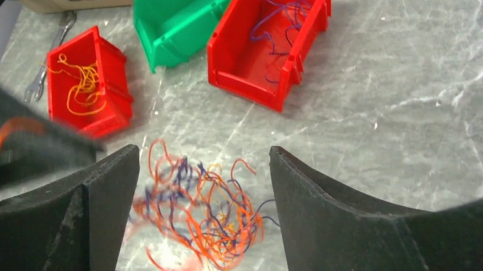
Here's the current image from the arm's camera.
Operator: Is the large red bin seen at (255, 65) left or right of the gripper, and by how much?
1: 0.07 metres to the left
2: 0.07 metres to the right
Robot: 2: 0.07 metres to the right
Operator: Fingertips to the green bin seen at (180, 4): how far?
1: 0.80 metres
2: 0.23 metres
3: 1.49 metres
4: 0.43 metres
Robot: 4: 0.43 metres
Operator: How far does the hand have to reach forward to get level with the large red bin seen at (255, 65)?
1: 0.26 metres
2: 0.40 metres
Robot: 1: 0.26 metres
